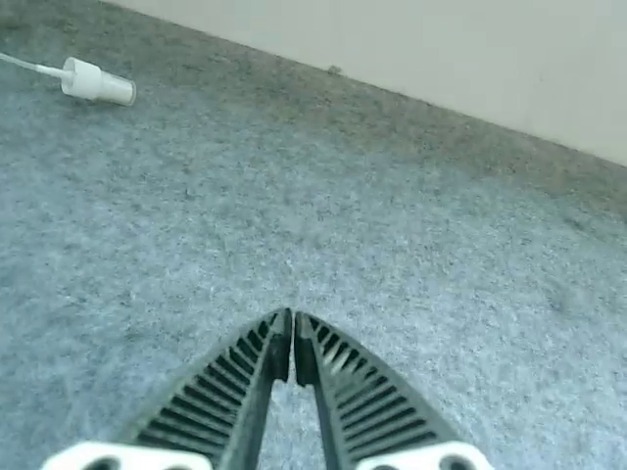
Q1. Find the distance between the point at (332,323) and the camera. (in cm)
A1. 23 centimeters

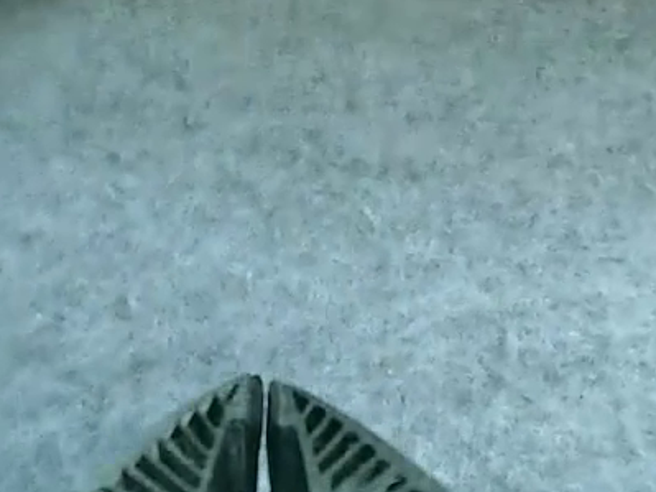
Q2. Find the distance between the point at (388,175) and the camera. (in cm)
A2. 26 centimeters

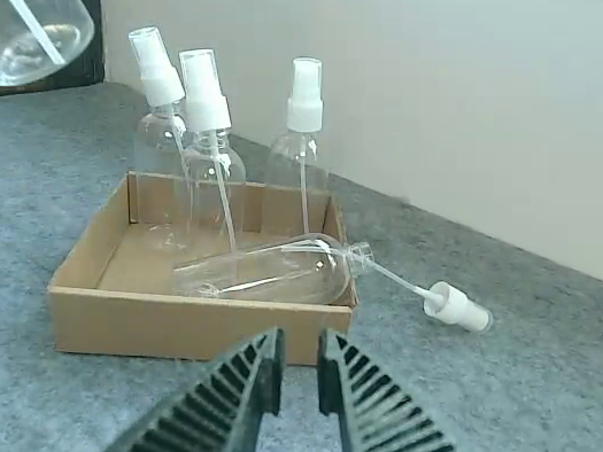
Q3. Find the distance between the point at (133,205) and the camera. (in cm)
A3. 39 centimeters

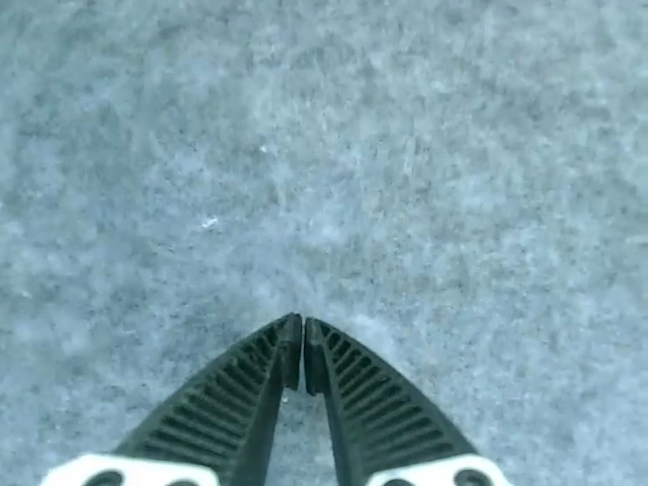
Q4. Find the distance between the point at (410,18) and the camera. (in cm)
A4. 15 centimeters

